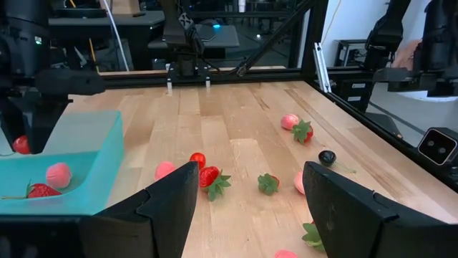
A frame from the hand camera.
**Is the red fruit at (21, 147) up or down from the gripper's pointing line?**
Down.

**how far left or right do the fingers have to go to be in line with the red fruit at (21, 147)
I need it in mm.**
Left by 272 millimetres.

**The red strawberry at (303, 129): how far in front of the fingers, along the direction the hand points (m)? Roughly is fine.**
Roughly 0.28 metres.

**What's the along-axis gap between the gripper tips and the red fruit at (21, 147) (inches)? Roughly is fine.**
Roughly 6 inches.

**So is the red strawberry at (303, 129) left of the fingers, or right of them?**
Right.

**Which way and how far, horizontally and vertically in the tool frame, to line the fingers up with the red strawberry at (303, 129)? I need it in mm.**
Right by 112 millimetres; down by 77 millimetres.

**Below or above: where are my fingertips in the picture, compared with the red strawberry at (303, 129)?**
Below.

